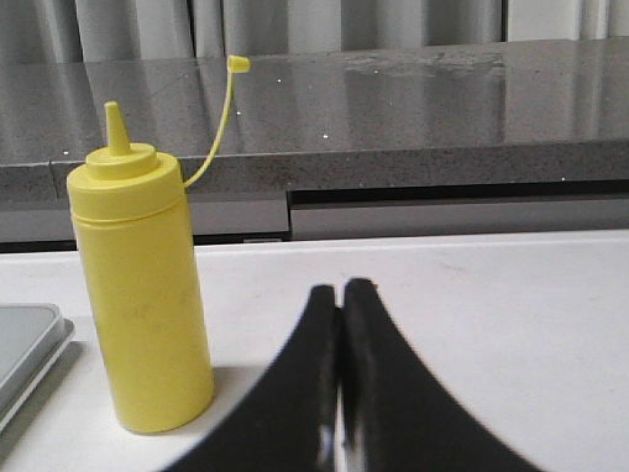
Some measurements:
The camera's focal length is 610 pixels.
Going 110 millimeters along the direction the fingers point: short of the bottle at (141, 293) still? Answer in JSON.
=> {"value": true}
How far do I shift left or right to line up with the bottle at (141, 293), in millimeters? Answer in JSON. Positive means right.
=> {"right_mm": -117}
